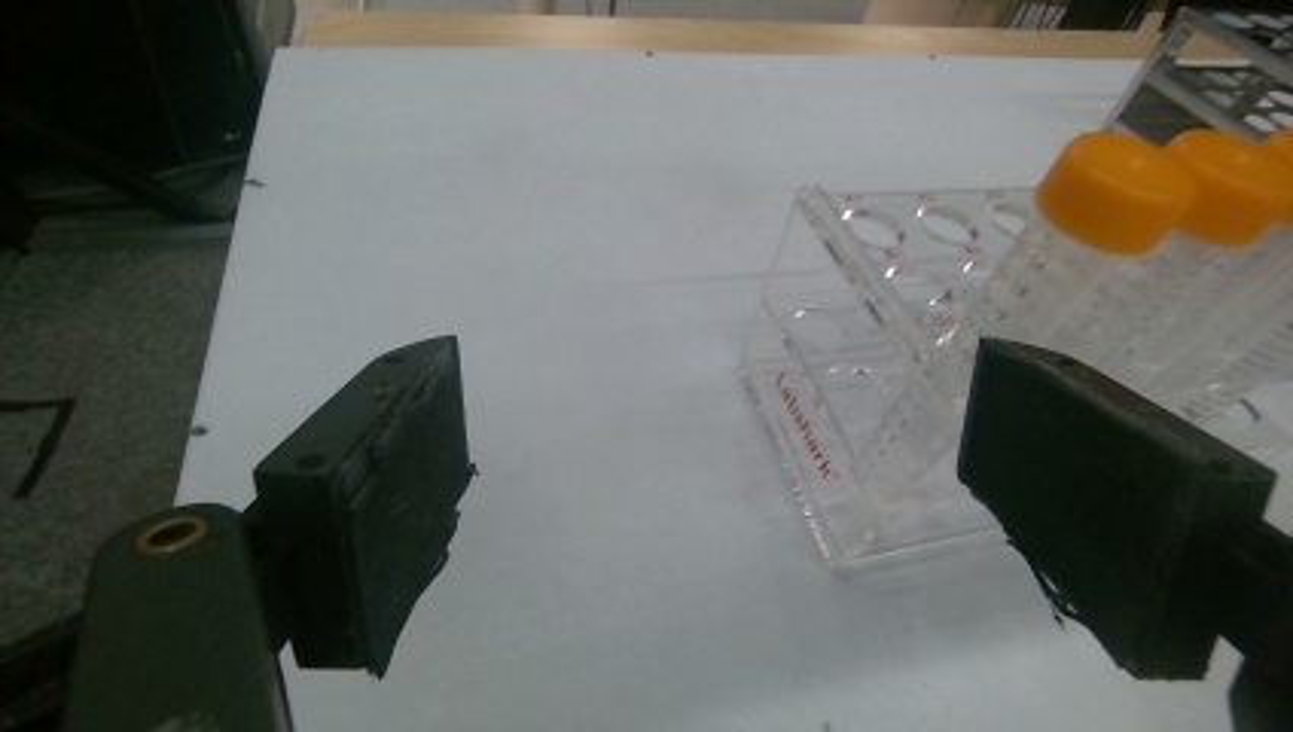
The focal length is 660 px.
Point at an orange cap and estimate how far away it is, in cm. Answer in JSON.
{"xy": [1114, 190], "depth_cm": 10.3}
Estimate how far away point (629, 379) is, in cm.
22.2
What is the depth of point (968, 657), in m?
0.173
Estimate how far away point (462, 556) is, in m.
0.174
